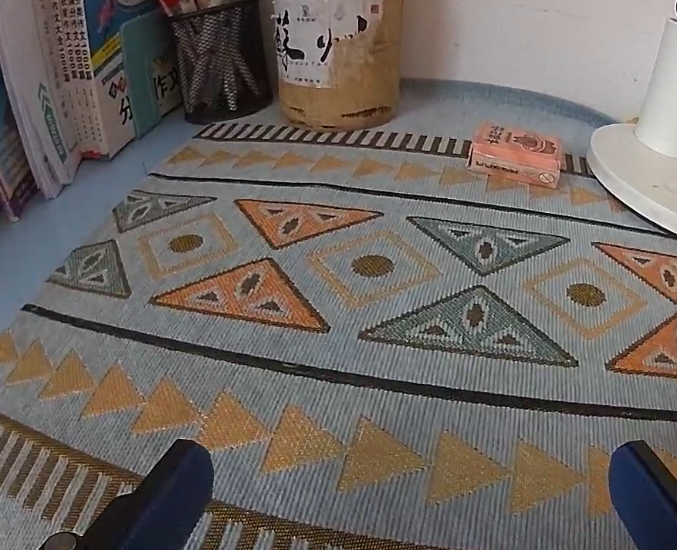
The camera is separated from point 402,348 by 18.1 cm.
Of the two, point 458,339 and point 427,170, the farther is point 427,170.
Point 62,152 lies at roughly 31.2 cm from the camera.
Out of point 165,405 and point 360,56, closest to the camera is point 165,405.
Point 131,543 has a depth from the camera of 6.8 cm.
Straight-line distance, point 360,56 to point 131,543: 31.0 cm.
